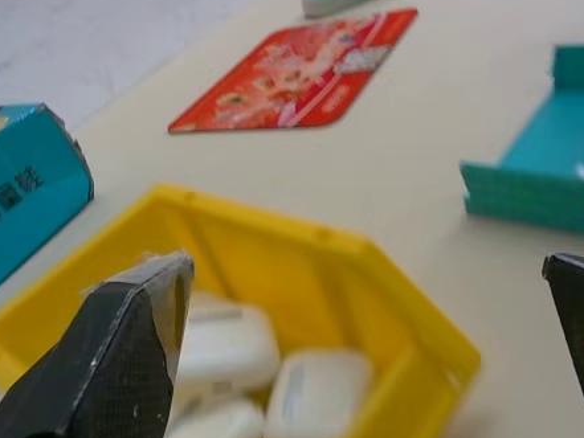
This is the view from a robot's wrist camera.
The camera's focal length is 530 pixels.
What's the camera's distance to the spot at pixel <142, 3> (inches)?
29.9 in
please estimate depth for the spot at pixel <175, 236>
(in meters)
0.279 m
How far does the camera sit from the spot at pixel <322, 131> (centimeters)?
44.3 cm
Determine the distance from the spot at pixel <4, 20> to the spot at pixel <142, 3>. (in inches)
7.8 in
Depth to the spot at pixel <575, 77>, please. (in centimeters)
34.6 cm
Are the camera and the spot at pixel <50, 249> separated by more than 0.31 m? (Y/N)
Y
